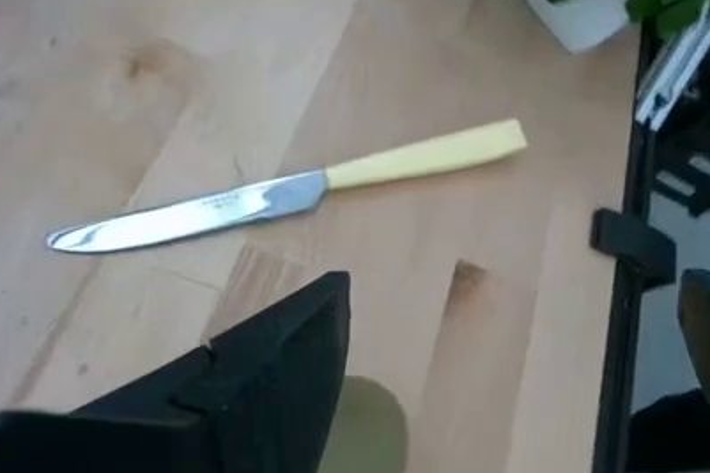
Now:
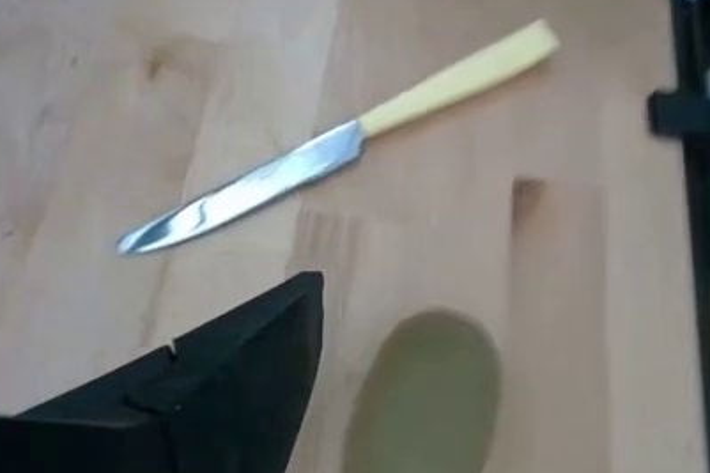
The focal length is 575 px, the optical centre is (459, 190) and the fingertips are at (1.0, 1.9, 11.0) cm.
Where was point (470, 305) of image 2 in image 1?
[390, 376]
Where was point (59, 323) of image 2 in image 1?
out of view
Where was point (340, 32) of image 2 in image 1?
[328, 81]
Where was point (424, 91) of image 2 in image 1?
[393, 158]
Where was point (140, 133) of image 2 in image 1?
[104, 130]
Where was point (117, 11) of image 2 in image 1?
[111, 3]
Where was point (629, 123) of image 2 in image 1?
[574, 232]
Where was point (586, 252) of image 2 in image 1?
[510, 347]
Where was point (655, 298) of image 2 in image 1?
[564, 404]
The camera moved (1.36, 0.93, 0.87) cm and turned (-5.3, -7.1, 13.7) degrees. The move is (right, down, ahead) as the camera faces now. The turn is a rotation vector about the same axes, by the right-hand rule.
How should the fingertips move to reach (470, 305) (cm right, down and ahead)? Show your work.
In image 1: (390, 376)
Lens distortion: small
Without the rotation = (390, 376) rotated by (5.3, 7.1, -13.7) degrees = (500, 321)
Parallax in x = 500 - 470 = 30 px
Pixels from centre = 500 - 459 = 41 px
Depth = (focal length * move right - pixels from centre * move ahead) / parallax = (575 * 1.36 - 41 * 0.87) / 30 = (782 - 35.67) / 30 = 746.33 / 30 = 24.9 cm
Right of the camera = (x - centre x) * depth / focal length = (470 - 459) * 24.9 / 575 = 0.5 cm
Down from the camera = (y - centre y) * depth / focal length = (305 - 190) * 24.9 / 575 = 5.0 cm
Offset = (right, down, depth) - fingertips = (0.5, 5.0, 24.9) - (1.0, 1.9, 11.0) = (-0.5, 3.1, 13.9) cm
Would the fingertips close on that exact spot? no
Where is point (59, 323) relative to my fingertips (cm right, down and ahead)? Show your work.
In image 1: out of view, so can't triangulate
Depth by eye ~ 20.7 cm
Right of the camera ~ -14.6 cm
Down from the camera ~ 4.9 cm
Offset = (right, down, depth) - fingertips = (-14.6, 4.9, 20.7) - (1.0, 1.9, 11.0) = (-15.6, 3.0, 9.7) cm
Would the fingertips close on that exact spot? no
